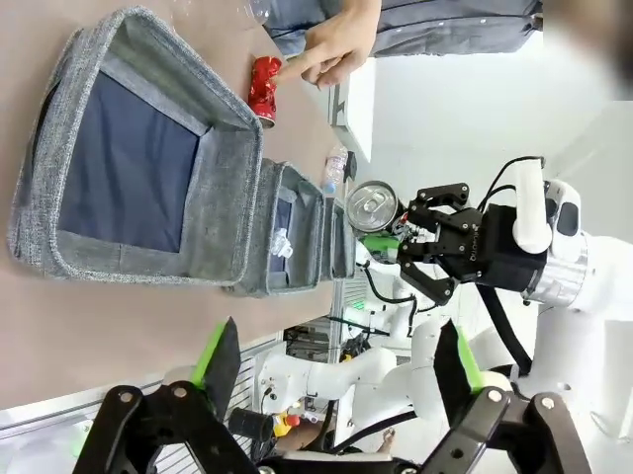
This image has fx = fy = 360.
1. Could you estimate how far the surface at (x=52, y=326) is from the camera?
262 millimeters
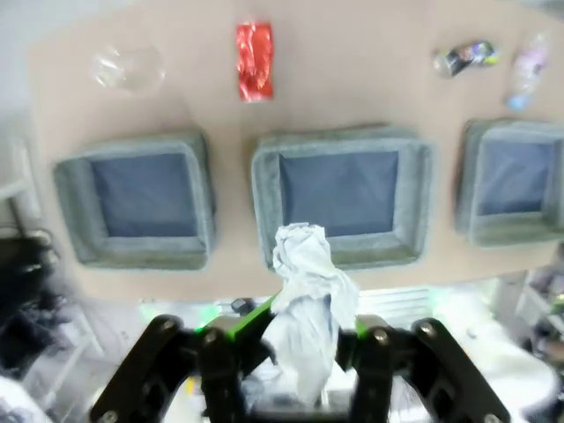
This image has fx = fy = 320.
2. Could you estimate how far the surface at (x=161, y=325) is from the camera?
109 millimeters
